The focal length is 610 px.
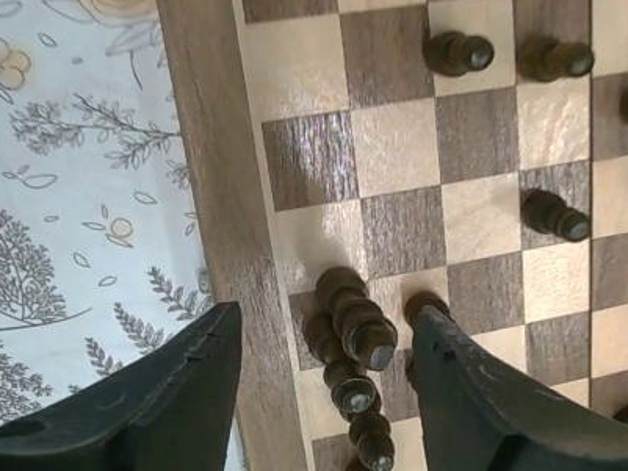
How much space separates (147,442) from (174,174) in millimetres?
160

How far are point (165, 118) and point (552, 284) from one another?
15.8cm

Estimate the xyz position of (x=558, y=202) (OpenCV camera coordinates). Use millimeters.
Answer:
(87, -12, 214)

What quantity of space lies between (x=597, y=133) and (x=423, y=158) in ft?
0.221

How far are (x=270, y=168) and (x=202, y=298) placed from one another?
65 mm

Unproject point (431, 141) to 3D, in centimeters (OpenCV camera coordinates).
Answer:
(4.1, -3.3, 21.1)

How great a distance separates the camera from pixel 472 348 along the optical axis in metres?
0.112

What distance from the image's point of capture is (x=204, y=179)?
0.664 feet

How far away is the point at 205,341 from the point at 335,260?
0.106 m

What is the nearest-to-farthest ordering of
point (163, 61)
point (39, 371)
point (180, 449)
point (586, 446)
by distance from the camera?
point (586, 446), point (180, 449), point (163, 61), point (39, 371)

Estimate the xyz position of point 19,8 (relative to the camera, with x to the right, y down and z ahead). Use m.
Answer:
(-0.097, -0.075, 0.203)

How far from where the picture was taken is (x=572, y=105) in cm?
21.6

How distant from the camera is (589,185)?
0.226 metres

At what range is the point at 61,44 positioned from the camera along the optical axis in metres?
0.208

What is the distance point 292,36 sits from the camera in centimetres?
19.5

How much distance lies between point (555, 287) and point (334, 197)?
9.6cm

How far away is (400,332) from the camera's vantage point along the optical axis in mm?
228

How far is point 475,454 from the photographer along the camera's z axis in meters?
0.087

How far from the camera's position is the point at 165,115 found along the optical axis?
0.219 metres

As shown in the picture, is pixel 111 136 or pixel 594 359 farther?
pixel 594 359

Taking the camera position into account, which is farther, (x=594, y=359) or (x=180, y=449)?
(x=594, y=359)

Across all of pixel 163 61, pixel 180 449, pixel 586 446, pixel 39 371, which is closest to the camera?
pixel 586 446
